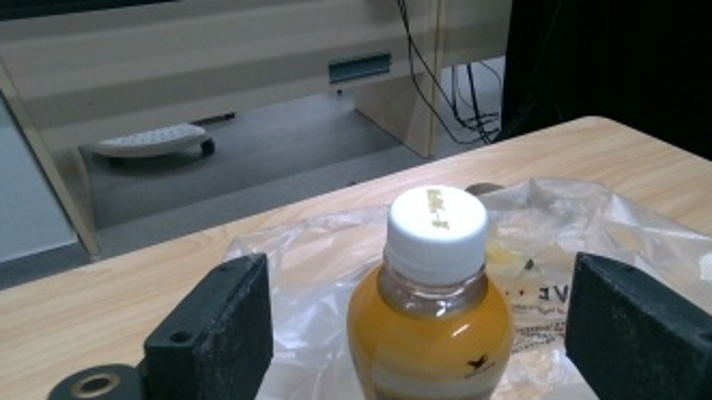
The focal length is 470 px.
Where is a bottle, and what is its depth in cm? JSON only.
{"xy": [429, 306], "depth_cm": 14.3}
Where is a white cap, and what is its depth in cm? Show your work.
Location: (437, 216)
Opposite edges: (388, 235), (485, 235)
Apparent span = 485 - 388 = 97 px
Physical span: about 2.8 cm
Distance from the camera = focal length * physical span / apparent span = 470 * 2.8 / 97 = 13.6 cm
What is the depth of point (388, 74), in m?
1.515
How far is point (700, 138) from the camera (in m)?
1.227
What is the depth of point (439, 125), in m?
1.752
